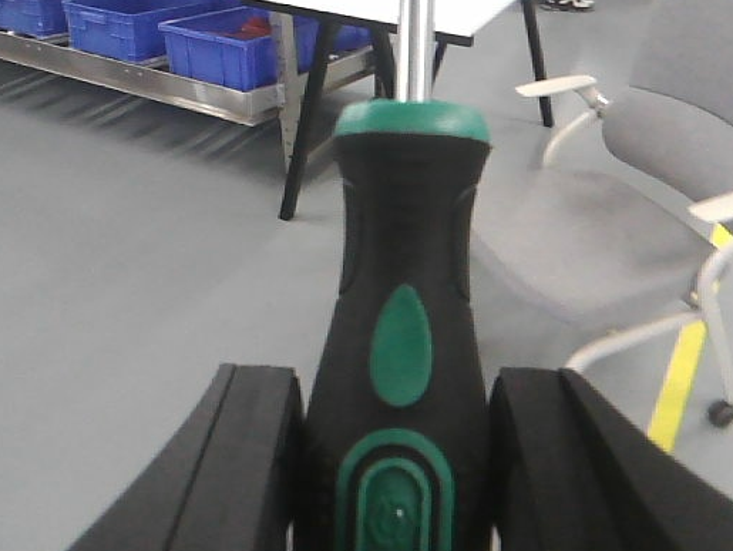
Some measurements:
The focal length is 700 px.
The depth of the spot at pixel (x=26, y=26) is 252 centimetres.
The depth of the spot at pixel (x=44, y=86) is 300 centimetres.
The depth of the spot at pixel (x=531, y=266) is 126 centimetres.
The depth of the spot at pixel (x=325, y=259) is 200 centimetres.
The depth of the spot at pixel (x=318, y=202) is 224 centimetres.
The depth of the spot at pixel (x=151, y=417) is 157 centimetres.
